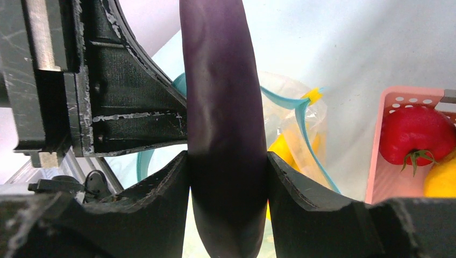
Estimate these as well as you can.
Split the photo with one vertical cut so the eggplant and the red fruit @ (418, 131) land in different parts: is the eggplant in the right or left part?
left
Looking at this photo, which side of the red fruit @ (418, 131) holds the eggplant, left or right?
left
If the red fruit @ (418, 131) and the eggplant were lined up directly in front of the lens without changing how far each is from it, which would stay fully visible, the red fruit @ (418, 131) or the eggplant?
the eggplant
